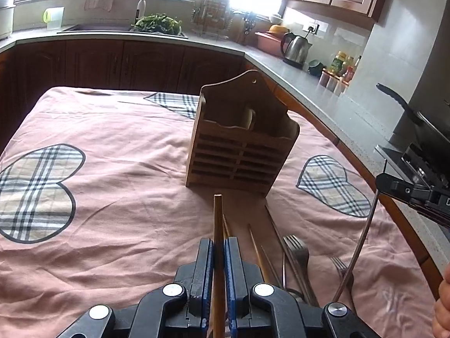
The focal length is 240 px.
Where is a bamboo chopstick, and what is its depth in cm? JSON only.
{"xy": [218, 223], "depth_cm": 12.5}
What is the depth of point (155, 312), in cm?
6.2
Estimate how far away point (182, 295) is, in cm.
7.1
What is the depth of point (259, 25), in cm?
159.6
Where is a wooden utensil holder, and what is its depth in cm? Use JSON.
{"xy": [241, 146], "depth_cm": 33.6}
